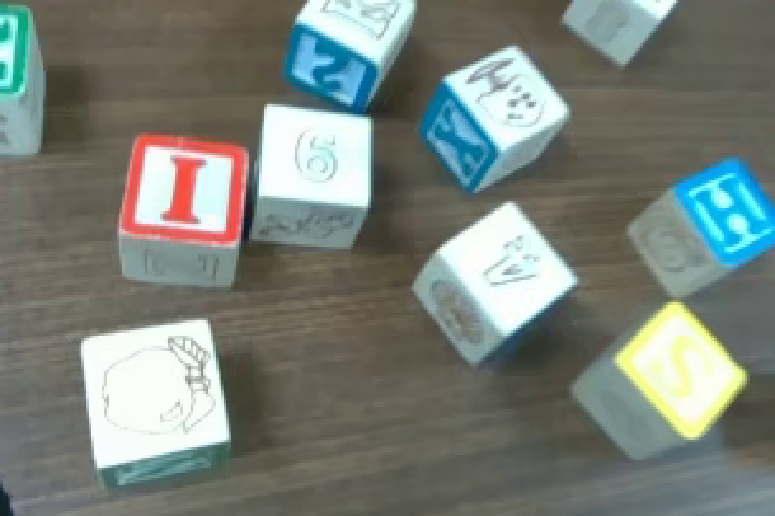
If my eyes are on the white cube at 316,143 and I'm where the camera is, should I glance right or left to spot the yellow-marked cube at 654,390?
Right

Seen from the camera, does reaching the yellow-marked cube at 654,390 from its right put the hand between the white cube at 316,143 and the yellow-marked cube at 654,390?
No

